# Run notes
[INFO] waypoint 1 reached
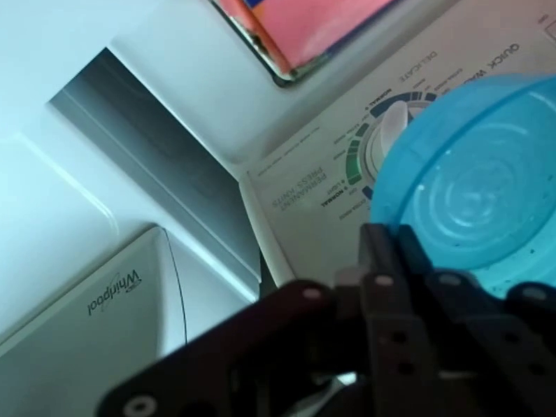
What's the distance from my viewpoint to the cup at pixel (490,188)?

7.8 inches, roughly.

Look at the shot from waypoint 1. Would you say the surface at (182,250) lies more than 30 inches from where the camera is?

No

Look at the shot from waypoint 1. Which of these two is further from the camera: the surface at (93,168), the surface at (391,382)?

The surface at (93,168) sits farther back.

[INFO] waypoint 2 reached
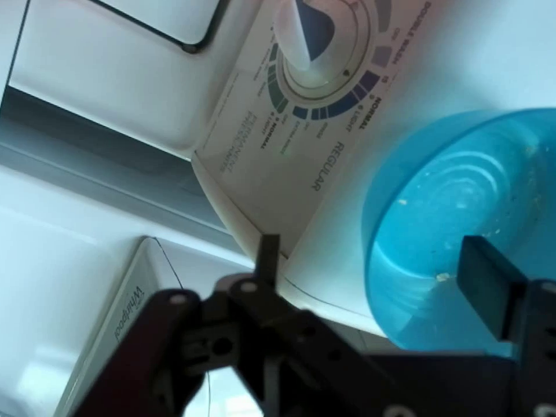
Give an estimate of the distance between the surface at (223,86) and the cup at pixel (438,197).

That's roughly 8.5 inches.

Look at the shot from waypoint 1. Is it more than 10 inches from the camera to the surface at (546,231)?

No

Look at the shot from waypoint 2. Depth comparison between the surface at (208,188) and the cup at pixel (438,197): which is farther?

Farther: the surface at (208,188)

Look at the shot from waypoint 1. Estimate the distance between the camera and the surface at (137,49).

The depth is 16.0 inches.

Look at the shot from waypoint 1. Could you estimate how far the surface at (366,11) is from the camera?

I'd estimate 7.6 inches.

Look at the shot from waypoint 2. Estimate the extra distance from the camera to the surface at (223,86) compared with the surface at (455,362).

It's 10.4 inches farther away.

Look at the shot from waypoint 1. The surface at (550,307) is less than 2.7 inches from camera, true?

No

